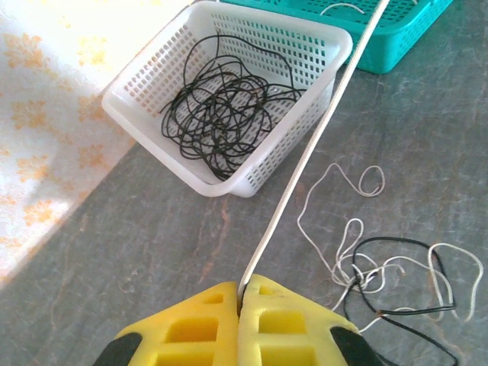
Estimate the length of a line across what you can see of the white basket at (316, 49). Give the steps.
Real span ≈ 26.3 cm
Edge pixels: (163, 162), (286, 16)
Span in pixels = √((286 - 163)² + (162 - 16)²) = 191 px
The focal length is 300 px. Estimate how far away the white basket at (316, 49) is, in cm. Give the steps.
Distance = focal length × real span / span in pixels = 300 × 26.3 / 191 = 41.3 cm
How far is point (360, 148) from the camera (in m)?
0.398
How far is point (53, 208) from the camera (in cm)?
57.1
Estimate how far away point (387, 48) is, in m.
0.371
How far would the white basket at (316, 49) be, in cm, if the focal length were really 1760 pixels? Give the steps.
Distance = focal length × real span / span in pixels = 1760 × 26.3 / 191 = 242.3 cm
